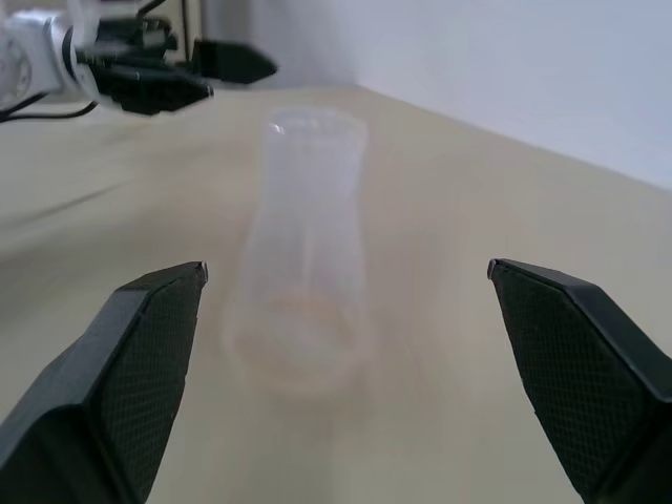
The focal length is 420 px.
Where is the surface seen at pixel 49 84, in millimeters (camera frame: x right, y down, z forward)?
(-210, -125, 306)

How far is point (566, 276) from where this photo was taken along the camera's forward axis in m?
0.079

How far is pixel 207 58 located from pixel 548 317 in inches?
12.27

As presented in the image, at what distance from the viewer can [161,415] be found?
0.238 feet

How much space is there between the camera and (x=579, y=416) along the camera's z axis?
6.8cm

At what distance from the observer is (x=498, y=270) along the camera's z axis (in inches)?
3.85

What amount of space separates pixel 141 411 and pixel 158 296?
1.9cm

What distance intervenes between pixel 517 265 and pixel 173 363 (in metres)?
0.074

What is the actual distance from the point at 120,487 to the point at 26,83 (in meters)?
0.344

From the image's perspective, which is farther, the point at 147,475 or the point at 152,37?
the point at 152,37

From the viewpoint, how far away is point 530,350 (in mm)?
83

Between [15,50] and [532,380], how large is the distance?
375 mm

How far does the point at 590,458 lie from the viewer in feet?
0.216

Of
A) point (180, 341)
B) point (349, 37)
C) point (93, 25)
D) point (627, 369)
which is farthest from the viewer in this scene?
point (349, 37)

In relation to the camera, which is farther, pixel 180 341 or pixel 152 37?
pixel 152 37

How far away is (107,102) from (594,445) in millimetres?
353

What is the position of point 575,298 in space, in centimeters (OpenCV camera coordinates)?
(4.2, 0.8, 7.1)

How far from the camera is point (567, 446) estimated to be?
71 mm

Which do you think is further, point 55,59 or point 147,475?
point 55,59

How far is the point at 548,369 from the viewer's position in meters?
0.077

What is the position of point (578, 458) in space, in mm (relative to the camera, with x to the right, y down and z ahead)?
(41, 35, 69)

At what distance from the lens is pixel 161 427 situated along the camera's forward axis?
0.073 m

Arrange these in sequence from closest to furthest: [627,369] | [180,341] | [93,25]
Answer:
1. [627,369]
2. [180,341]
3. [93,25]
